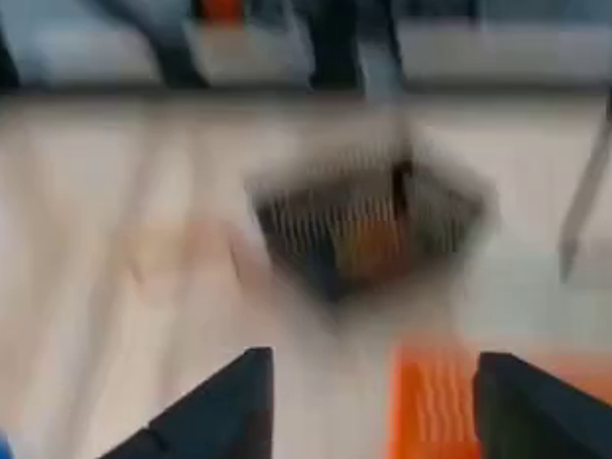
Guess how far the point at (x=603, y=197) is from the lens. No need to be exact. Write numbers in words. Answer: Fifty-five centimetres
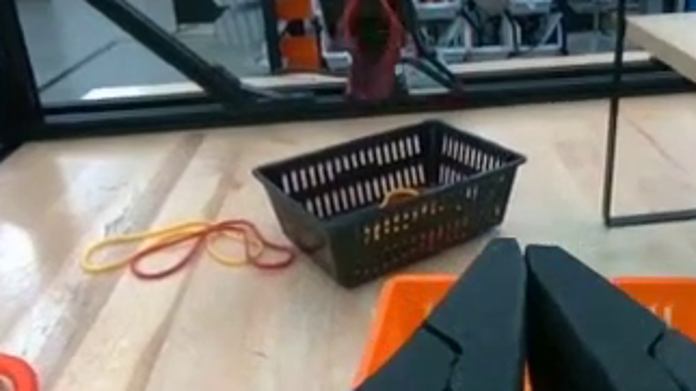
Guess how far the point at (x=7, y=322) is from the lens. No need to be exact. Write numbers in words. Answer: Forty-five centimetres
